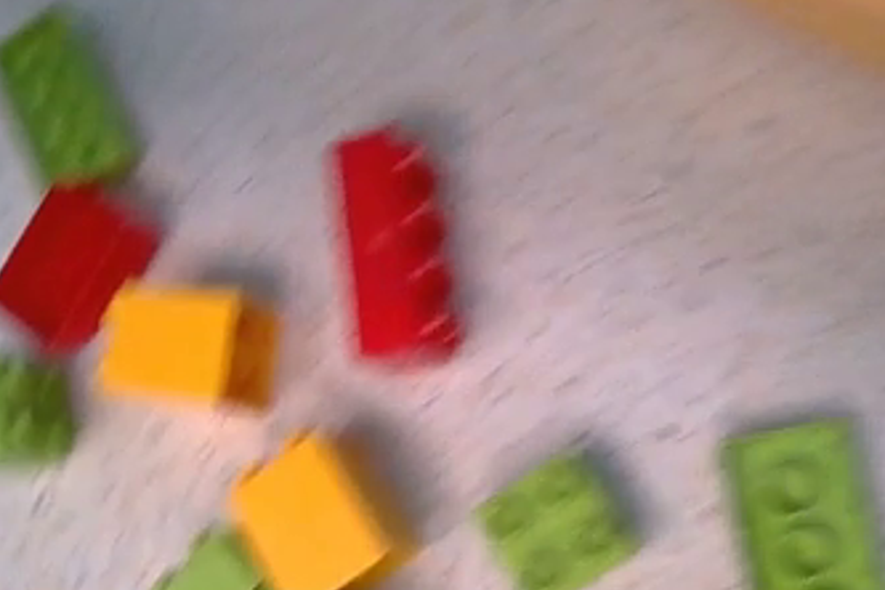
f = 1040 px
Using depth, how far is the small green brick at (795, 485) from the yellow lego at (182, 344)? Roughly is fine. I'd say 169 millimeters.
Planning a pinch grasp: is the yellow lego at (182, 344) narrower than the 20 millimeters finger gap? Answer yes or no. No.
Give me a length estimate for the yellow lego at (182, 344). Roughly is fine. 47 millimeters end to end.
